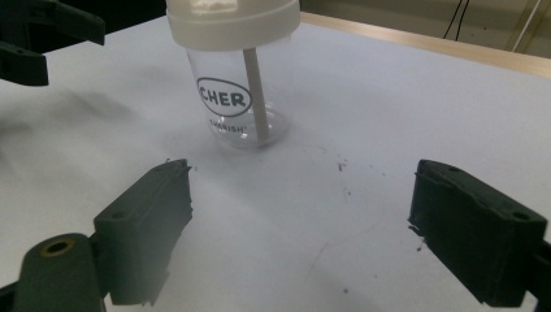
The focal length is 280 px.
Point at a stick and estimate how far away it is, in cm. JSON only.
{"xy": [250, 53], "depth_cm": 16.5}
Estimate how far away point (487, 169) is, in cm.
19.2
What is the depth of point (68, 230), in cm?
18.2
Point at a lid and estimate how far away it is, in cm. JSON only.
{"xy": [215, 25], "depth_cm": 14.8}
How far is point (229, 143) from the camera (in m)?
0.224
